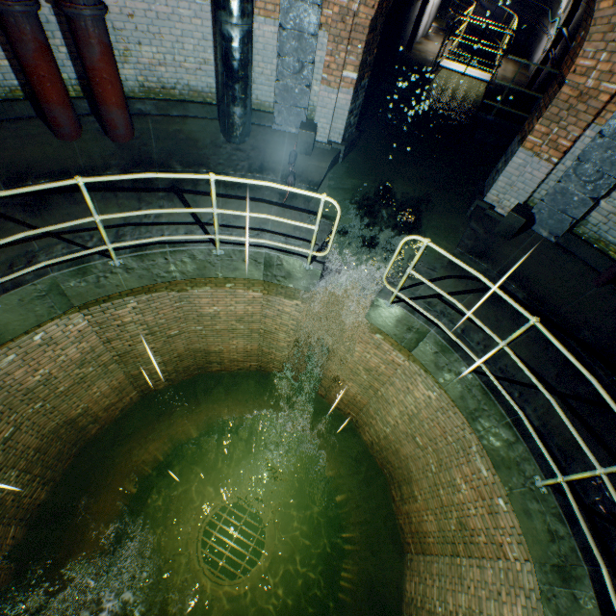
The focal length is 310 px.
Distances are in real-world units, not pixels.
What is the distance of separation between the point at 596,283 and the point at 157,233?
7266mm

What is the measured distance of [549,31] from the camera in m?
12.2

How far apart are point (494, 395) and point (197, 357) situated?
6.64m

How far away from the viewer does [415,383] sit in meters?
5.73

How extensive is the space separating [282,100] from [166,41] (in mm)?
2161

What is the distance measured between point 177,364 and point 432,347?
240 inches

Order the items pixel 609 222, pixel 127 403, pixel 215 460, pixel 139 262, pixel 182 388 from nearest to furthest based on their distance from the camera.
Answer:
pixel 139 262 < pixel 609 222 < pixel 127 403 < pixel 182 388 < pixel 215 460

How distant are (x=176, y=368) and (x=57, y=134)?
5304mm

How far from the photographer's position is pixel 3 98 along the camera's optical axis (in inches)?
198

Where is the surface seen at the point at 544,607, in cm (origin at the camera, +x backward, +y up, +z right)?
(-332, -323, 255)

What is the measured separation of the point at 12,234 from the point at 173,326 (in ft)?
9.74

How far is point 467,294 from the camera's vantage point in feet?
16.8

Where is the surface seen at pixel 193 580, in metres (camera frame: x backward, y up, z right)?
(-10.70, -9.48, -3.96)

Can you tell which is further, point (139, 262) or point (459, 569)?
point (459, 569)

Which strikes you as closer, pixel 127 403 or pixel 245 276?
pixel 245 276

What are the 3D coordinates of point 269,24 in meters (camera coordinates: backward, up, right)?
(-5.35, 4.93, -0.66)

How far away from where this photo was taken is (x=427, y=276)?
5238mm

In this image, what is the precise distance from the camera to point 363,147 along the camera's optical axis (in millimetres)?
7805

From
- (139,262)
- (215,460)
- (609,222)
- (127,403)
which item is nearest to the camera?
(139,262)

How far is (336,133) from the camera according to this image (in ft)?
21.9

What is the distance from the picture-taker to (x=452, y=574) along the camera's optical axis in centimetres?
530

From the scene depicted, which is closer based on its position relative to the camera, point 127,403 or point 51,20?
point 51,20

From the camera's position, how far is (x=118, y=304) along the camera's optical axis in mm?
5375
